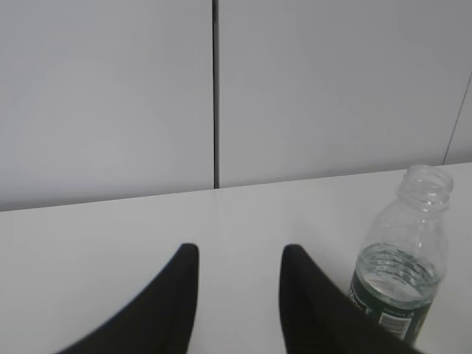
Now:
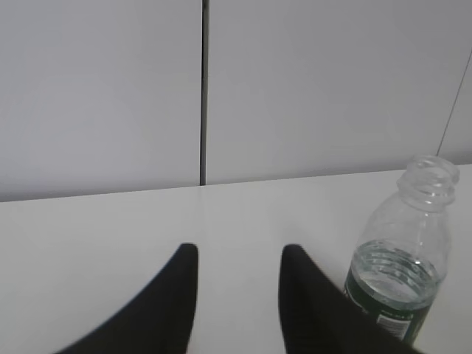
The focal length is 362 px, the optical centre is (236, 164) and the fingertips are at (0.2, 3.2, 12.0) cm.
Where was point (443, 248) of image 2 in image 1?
[441, 250]
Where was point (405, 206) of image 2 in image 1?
[405, 212]
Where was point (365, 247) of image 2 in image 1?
[369, 249]
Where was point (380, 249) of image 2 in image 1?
[384, 251]
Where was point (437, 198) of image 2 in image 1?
[433, 206]
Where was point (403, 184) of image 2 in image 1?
[401, 193]
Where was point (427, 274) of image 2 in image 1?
[428, 274]
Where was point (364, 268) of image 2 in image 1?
[368, 269]
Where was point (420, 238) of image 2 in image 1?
[419, 241]
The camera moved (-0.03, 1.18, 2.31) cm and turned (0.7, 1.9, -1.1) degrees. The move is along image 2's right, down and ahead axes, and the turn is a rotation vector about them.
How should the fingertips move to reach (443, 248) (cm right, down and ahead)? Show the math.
In image 1: (441, 250)
Lens distortion: small
Without the rotation = (441, 250) rotated by (-0.7, -1.9, 1.1) degrees = (424, 257)
Disparity in x = 424 - 443 = -19 px
Pixels from centre = 424 - 236 = 188 px
Depth = (focal length · move right - pixels from centre · move ahead) / disparity = (362 · (-0.03) - 188 · 2.31) / (-19) = (-10.86 - 434.28) / (-19) = -445.14 / (-19) = 23.4 cm
Right of the camera ≈ 13.2 cm
Down from the camera ≈ 5.4 cm
From the fingertips = (right, down, depth) - fingertips = (13.2, 5.4, 23.4) - (0.2, 3.2, 12.0) = (13.0, 2.2, 11.4) cm
Is that point where the fingertips would close? no
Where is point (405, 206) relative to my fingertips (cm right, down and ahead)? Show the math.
In image 1: (405, 212)
Lens distortion: small
Without the rotation = (405, 212) rotated by (-0.7, -1.9, 1.1) degrees = (390, 219)
Disparity in x = 390 - 405 = -15 px
Pixels from centre = 390 - 236 = 154 px
Depth = (focal length · move right - pixels from centre · move ahead) / disparity = (362 · (-0.03) - 154 · 2.31) / (-15) = (-10.86 - 355.74) / (-15) = -366.6 / (-15) = 24.4 cm
Right of the camera = (x - centre x) · depth / focal length = (405 - 236) · 24.4 / 362 = 11.4 cm
Down from the camera = (y - centre y) · depth / focal length = (206 - 164) · 24.4 / 362 = 2.8 cm
From the fingertips = (right, down, depth) - fingertips = (11.4, 2.8, 24.4) - (0.2, 3.2, 12.0) = (11.2, -0.4, 12.4) cm
Is that point where the fingertips would close? no
